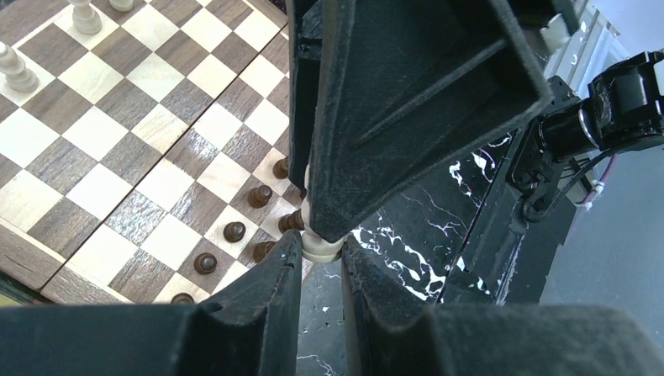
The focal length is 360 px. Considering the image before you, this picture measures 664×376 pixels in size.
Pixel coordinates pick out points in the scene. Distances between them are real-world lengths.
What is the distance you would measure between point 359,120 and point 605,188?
0.563 meters

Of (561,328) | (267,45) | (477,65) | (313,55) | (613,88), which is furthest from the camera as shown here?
(613,88)

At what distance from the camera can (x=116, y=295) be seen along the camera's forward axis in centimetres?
23.4

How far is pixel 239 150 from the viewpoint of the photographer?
0.952 feet

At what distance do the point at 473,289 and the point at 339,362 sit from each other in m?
0.168

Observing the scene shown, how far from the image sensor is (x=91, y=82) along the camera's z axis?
0.258 meters

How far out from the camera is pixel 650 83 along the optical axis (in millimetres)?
350

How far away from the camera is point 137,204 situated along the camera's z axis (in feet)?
0.826

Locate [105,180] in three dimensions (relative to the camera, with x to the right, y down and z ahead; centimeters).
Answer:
(-15.7, -0.5, 24.7)

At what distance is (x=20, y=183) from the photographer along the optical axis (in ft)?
0.748

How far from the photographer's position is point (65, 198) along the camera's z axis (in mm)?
236

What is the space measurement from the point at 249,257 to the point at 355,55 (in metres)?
0.213

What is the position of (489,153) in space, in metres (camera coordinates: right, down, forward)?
(0.189, -0.041, 0.439)

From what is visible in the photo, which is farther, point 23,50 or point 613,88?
point 613,88

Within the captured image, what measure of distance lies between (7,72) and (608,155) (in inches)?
21.56

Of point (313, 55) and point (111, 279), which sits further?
point (111, 279)

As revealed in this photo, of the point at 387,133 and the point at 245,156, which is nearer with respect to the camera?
the point at 387,133

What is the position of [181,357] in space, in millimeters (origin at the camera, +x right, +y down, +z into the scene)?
(-13, 14, 30)

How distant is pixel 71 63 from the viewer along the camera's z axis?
256 millimetres

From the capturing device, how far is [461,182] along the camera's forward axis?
410 millimetres

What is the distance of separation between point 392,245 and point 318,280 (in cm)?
8.4

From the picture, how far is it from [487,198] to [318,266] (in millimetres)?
223

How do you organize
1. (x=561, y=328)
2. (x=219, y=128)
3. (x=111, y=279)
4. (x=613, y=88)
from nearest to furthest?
1. (x=561, y=328)
2. (x=111, y=279)
3. (x=219, y=128)
4. (x=613, y=88)
